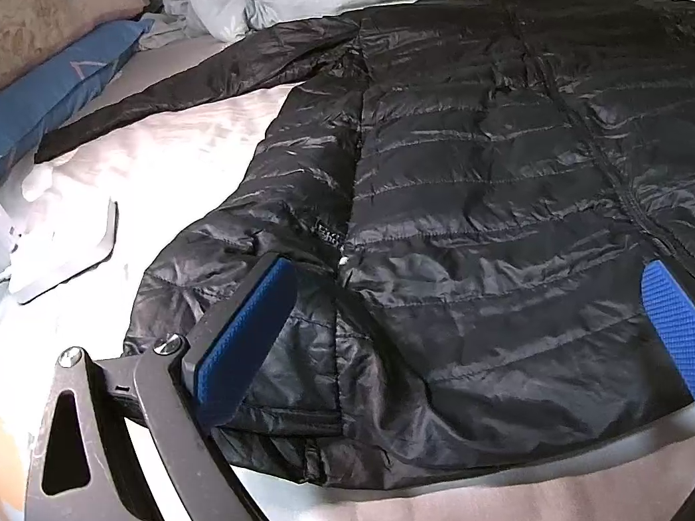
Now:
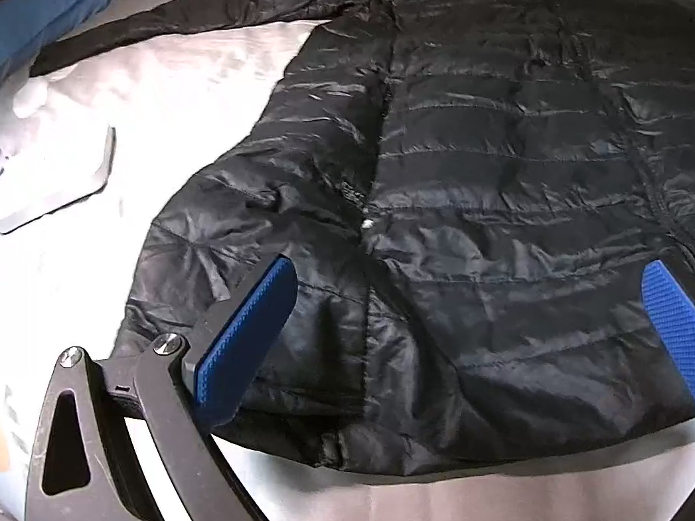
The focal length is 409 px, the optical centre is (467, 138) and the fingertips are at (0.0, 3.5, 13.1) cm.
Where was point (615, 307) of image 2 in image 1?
[584, 308]
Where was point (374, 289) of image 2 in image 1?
[340, 313]
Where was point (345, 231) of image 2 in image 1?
[320, 268]
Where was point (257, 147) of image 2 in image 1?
[238, 202]
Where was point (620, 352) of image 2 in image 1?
[588, 352]
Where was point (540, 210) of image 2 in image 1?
[507, 227]
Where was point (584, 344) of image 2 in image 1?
[552, 348]
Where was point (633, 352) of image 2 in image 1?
[602, 350]
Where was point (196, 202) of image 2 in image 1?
[183, 252]
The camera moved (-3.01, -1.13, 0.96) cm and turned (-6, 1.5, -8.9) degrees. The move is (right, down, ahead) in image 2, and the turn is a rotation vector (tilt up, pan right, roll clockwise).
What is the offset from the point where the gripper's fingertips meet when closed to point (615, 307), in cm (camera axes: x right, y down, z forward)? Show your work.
Match in image 1: (584, 308)
Lens distortion: too large to triangulate
Estimated depth ~ 16.2 cm
Right of the camera ~ 6.6 cm
Down from the camera ~ 7.5 cm
From the fingertips = (right, down, depth) - fingertips = (6.6, 7.5, 16.2) - (0.0, 3.5, 13.1) = (6.6, 4.0, 3.1) cm
If I closed now, would that point be between the fingertips? no
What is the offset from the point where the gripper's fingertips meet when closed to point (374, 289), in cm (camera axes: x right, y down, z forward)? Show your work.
Match in image 1: (340, 313)
Lens distortion: too large to triangulate
Estimated depth ~ 14.9 cm
Right of the camera ~ -3.6 cm
Down from the camera ~ 5.9 cm
From the fingertips = (right, down, depth) - fingertips = (-3.6, 5.9, 14.9) - (0.0, 3.5, 13.1) = (-3.6, 2.4, 1.8) cm
If I closed now, would that point be between the fingertips? no
